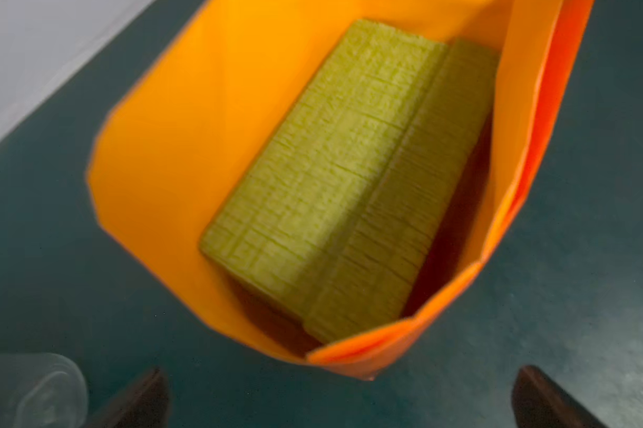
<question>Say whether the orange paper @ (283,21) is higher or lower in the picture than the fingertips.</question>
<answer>higher</answer>
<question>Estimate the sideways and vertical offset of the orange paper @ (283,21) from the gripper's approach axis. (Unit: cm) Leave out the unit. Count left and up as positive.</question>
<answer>2.6, 8.0</answer>
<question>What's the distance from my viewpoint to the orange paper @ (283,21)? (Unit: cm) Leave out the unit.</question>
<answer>16.5</answer>
